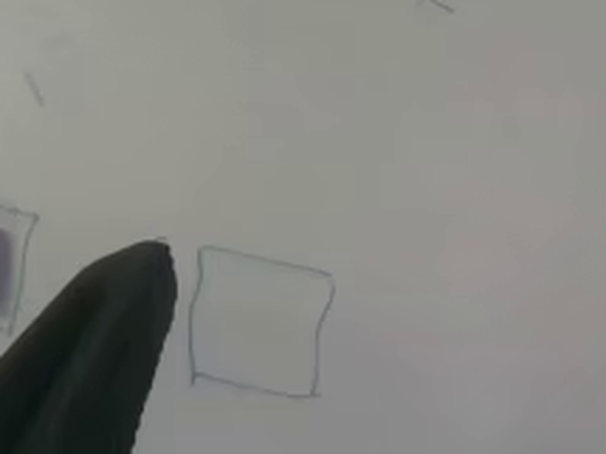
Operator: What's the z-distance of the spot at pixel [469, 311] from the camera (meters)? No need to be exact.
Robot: 0.34 meters.
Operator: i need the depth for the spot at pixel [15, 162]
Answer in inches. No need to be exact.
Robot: I'd say 14 inches.
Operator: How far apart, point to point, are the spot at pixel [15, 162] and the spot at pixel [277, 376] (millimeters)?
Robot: My estimate is 121 millimeters.
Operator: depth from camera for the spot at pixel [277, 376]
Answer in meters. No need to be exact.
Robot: Estimated at 0.34 meters.
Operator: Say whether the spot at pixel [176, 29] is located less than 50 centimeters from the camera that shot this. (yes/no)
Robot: yes
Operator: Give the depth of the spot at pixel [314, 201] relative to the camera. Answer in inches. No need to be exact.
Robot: Depth: 14 inches.
